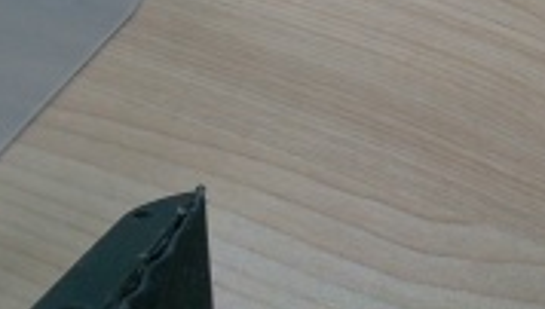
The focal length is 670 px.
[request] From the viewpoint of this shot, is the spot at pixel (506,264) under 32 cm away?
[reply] yep
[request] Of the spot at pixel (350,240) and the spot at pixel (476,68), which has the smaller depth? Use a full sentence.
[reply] Of the spot at pixel (350,240) and the spot at pixel (476,68), the one in front from the camera's view is the spot at pixel (350,240).
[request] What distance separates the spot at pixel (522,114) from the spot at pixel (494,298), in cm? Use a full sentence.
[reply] Measured point to point, the spot at pixel (522,114) and the spot at pixel (494,298) are 6.0 cm apart.
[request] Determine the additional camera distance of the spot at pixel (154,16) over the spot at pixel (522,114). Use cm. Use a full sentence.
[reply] In this image, the spot at pixel (154,16) is behind the spot at pixel (522,114) by roughly 4.5 cm.
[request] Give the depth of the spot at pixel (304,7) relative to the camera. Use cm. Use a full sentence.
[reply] The camera is separated from the spot at pixel (304,7) by 22.7 cm.
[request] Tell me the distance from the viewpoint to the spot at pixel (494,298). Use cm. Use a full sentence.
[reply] The spot at pixel (494,298) appears at a camera distance of 15.3 cm.
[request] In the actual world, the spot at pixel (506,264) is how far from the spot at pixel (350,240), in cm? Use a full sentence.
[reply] Going straight from the spot at pixel (506,264) to the spot at pixel (350,240) covers 4.0 cm.
